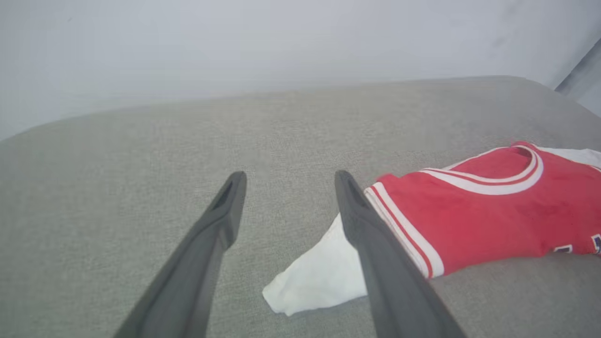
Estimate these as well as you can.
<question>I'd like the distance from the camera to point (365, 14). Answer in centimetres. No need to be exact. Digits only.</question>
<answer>51</answer>
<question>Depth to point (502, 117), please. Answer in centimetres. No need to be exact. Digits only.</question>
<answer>37</answer>
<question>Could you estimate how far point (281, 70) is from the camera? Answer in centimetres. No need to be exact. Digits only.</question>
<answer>55</answer>
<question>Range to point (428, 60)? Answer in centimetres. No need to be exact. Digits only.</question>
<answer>64</answer>
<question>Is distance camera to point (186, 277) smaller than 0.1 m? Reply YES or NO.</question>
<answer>YES</answer>
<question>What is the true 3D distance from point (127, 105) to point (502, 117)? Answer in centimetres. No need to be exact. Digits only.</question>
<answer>76</answer>
